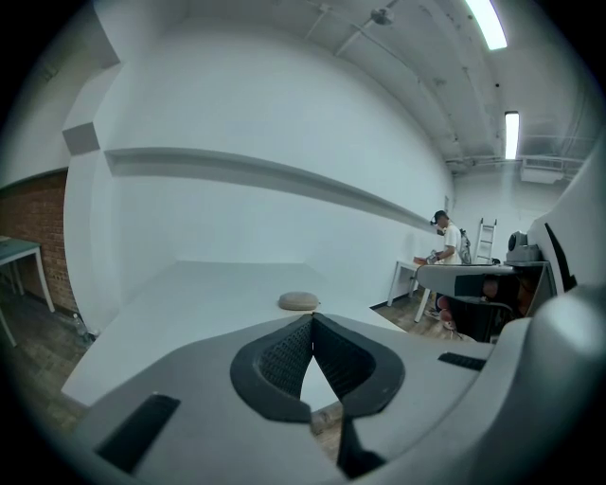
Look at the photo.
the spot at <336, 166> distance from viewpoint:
1168 mm
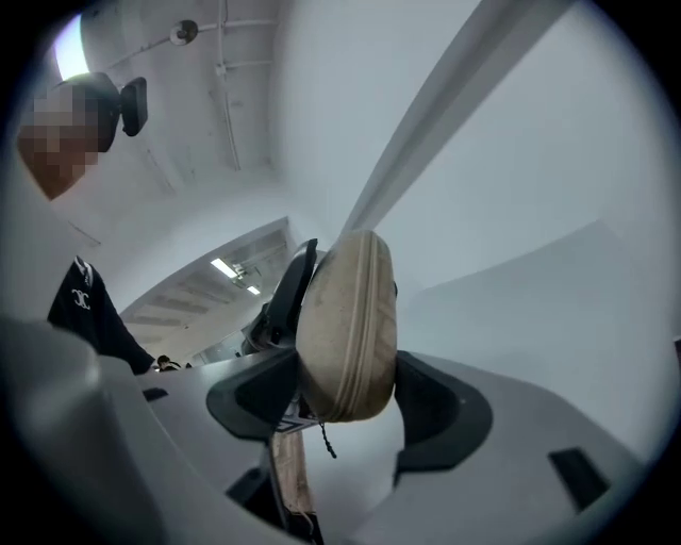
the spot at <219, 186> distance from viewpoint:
1716 mm
